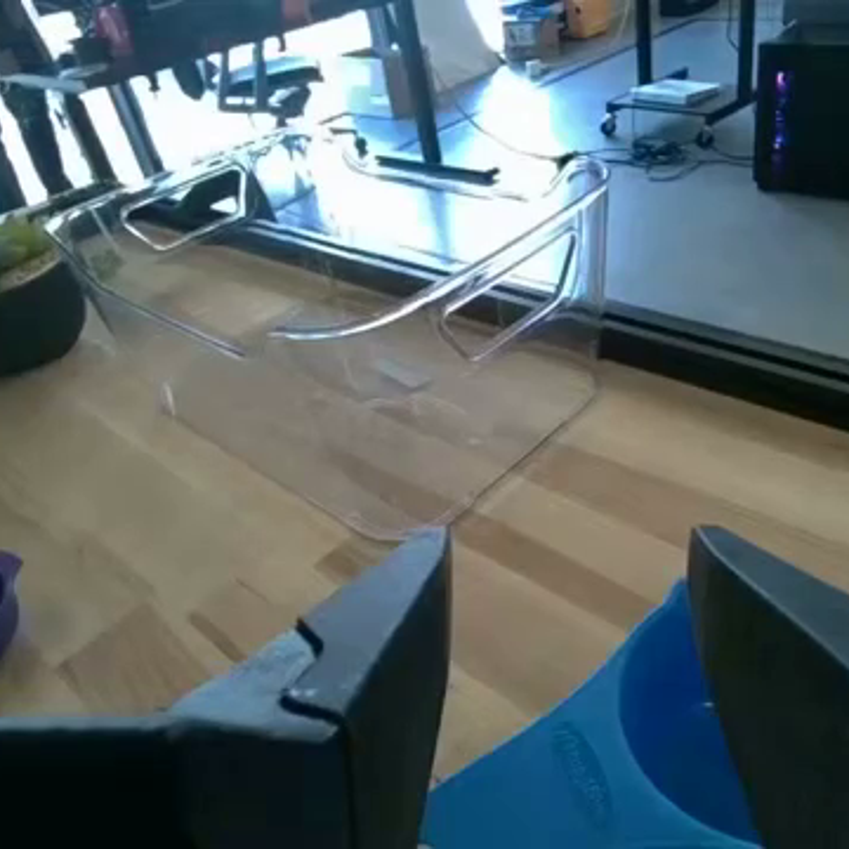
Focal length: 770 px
Q: what correction lines the end effector up with the blue cup @ (685, 732)? horizontal and vertical
Answer in centimetres. Roughly is fine.
A: right: 4, then down: 11
Q: how far forward must the claw go to be level with the blue cup @ (685, 732)
Answer in centimetres. Roughly is fine. Leave out the unit.
A: 8
